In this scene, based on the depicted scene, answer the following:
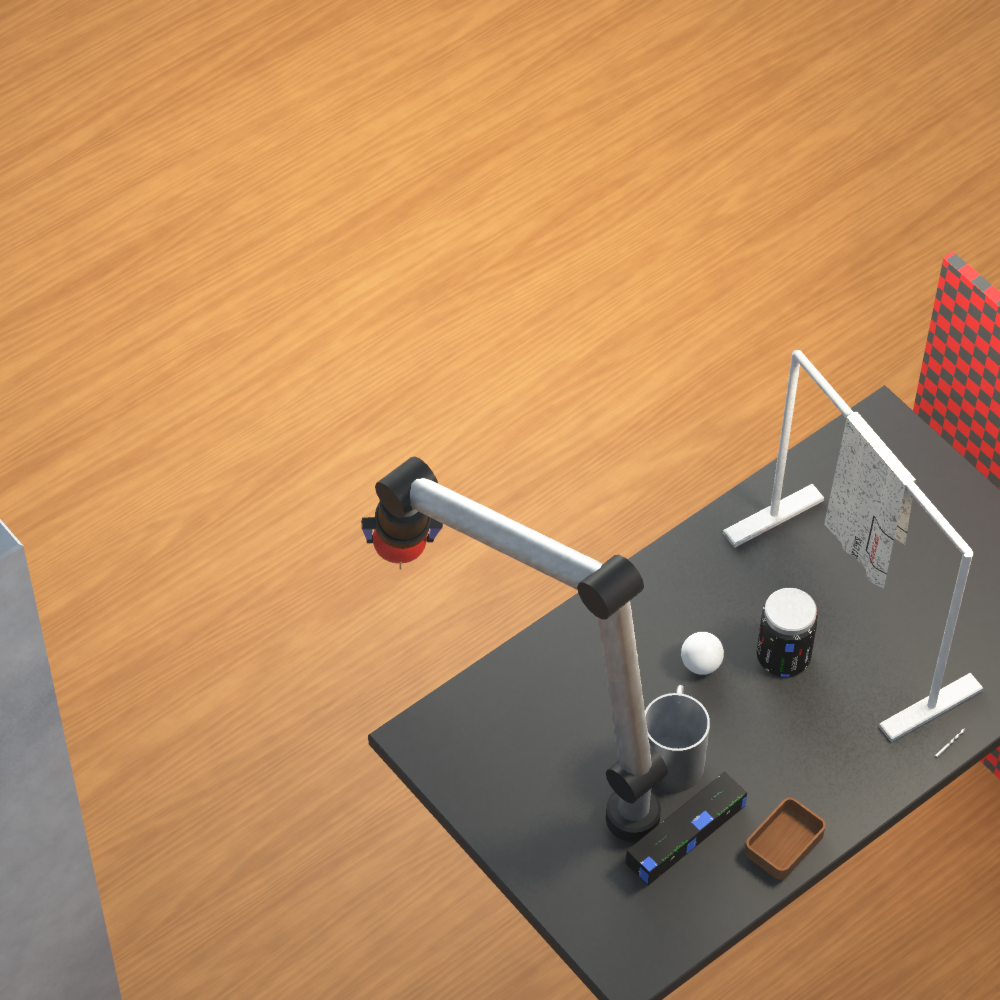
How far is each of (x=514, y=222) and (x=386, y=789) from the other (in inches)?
50.80

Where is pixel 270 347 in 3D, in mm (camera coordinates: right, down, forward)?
(-435, -289, 5697)

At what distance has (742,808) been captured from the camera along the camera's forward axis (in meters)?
4.149

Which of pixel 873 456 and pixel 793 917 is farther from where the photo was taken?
pixel 793 917

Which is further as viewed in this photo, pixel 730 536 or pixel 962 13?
pixel 962 13

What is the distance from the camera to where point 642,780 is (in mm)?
4005

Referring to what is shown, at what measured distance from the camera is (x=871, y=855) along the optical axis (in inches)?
200.00

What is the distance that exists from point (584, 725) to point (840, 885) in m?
0.995

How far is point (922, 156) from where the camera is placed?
5987 millimetres

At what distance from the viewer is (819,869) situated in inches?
161.26

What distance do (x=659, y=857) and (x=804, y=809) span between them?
21.9cm

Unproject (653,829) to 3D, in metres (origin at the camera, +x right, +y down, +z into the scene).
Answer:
(0.209, 0.448, 4.086)

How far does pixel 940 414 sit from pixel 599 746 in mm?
867

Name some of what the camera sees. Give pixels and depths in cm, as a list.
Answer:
- mug (678, 738): 420.9 cm
- box (686, 828): 408.7 cm

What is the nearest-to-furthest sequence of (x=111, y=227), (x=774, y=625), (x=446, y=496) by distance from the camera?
(x=446, y=496), (x=774, y=625), (x=111, y=227)

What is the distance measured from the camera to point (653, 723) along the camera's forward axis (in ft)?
13.657

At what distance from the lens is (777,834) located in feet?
13.528

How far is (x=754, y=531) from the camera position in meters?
4.403
